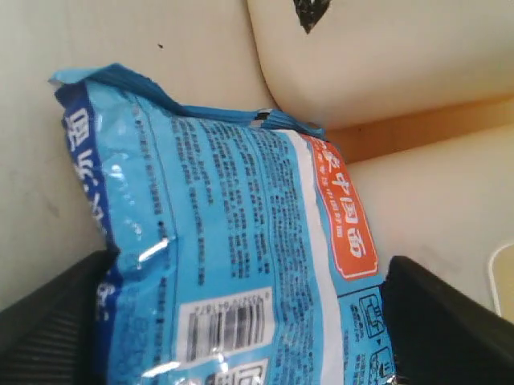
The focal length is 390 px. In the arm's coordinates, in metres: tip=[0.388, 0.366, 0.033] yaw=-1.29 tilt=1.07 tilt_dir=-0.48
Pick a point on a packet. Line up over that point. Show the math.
Packet: at (242, 233)
Going straight down, the gripper lands at: (253, 280)
Gap right in the image ≈ -0.005 m
Gap up in the image ≈ 0.014 m
Image right, in the arm's axes = (cos(yaw), sin(yaw)) = (cos(-1.29), sin(-1.29)) = (0.277, -0.961)
Image up, in the arm's axes = (-sin(yaw), cos(yaw)) = (0.961, 0.277)
Move = gap right × image right + gap up × image up = -0.005 × (0.277, -0.961) + 0.014 × (0.961, 0.277) = (0.012, 0.009) m
Goal = tip + move = (0.388, 0.366) + (0.012, 0.009) = (0.400, 0.375) m
Length of the move = √(0.012² + 0.009²) = 0.015 m
Already lined up (within 0.02 m)? 0.015 < 0.02, so yes
